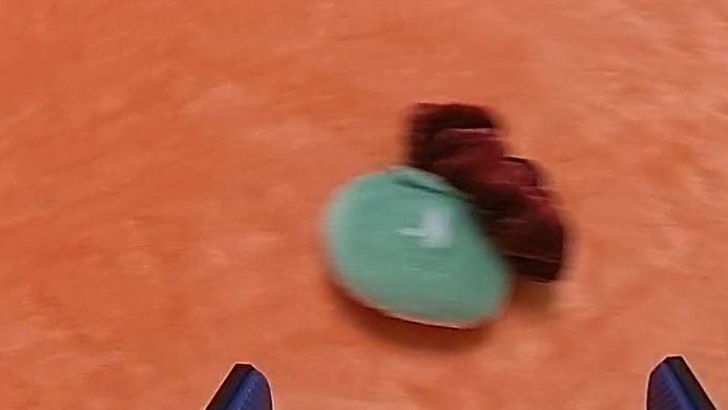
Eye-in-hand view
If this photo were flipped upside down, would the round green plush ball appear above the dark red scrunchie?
Yes
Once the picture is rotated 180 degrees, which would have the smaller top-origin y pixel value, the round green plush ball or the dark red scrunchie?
The round green plush ball
